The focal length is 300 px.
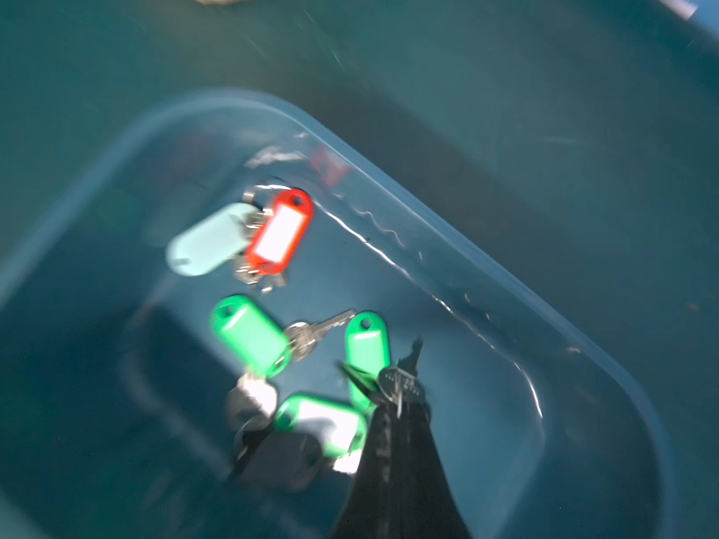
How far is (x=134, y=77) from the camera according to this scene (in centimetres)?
20.0

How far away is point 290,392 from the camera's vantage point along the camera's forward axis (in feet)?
0.57

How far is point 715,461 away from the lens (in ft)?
0.57

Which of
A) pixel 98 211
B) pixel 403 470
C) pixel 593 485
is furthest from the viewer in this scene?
pixel 593 485

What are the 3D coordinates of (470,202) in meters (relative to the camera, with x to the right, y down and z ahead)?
(0.073, -0.041, 0.190)

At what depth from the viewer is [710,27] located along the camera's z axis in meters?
0.20

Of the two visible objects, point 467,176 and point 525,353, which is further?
point 467,176

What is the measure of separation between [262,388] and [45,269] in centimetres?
10.2

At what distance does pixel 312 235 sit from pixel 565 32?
9.02 inches

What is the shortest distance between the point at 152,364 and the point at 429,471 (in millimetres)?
162

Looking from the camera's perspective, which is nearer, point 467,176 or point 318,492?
point 318,492

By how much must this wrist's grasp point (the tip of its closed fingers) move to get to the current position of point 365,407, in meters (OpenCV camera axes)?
(-0.009, 0.024, 0.078)

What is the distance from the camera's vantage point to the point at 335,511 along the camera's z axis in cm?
16.9

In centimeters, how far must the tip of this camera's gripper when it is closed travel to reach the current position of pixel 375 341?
7.7

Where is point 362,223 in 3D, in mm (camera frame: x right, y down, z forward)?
(2, -26, 179)

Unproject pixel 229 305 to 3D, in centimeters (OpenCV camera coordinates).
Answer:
(-7.1, 1.8, 17.5)

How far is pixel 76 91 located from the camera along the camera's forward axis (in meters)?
0.20

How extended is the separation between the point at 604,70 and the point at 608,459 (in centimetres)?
23.5

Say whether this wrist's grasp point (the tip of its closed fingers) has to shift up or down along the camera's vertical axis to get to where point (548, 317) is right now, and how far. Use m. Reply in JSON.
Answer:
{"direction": "up", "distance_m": 0.029}

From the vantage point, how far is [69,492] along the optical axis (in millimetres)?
118

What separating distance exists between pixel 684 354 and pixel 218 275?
0.29 meters

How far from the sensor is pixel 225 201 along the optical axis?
0.17 meters

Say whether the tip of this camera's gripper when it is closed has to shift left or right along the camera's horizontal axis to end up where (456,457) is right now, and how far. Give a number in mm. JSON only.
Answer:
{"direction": "right", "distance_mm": 44}

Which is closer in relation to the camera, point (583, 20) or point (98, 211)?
point (98, 211)

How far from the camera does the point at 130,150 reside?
0.352 ft

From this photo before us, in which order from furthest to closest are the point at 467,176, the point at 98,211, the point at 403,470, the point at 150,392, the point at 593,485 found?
the point at 467,176 > the point at 150,392 > the point at 593,485 > the point at 98,211 > the point at 403,470

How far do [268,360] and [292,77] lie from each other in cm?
16.7
